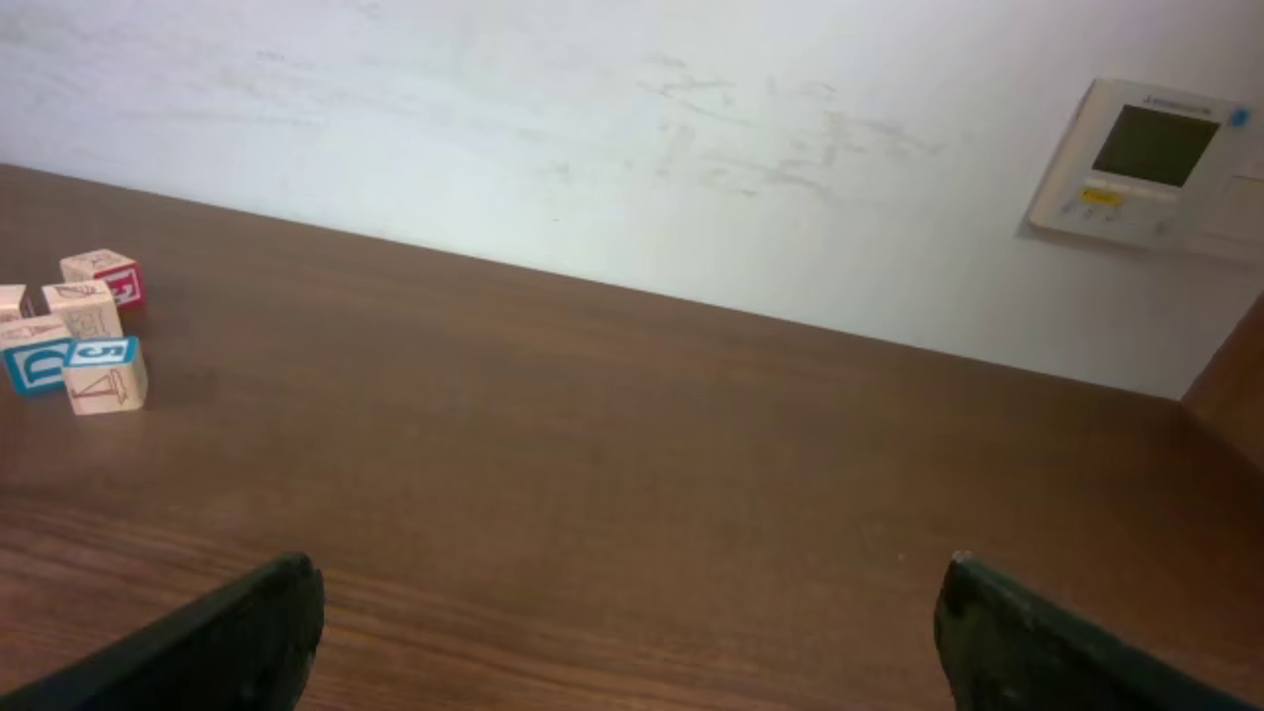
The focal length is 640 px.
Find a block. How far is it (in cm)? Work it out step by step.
Location: (107, 378)
Edge pixels: (102, 340), (108, 411)
Apparent size = sqrt((108 - 102)**2 + (411 - 340)**2) = 71 px
Real size ~ 3.9 cm
Distance from the camera = focal length * real size / apparent size = 640 * 3.9 / 71 = 35.2 cm
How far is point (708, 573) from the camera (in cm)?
33.0
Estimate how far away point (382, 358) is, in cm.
44.7
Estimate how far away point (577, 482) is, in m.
0.373
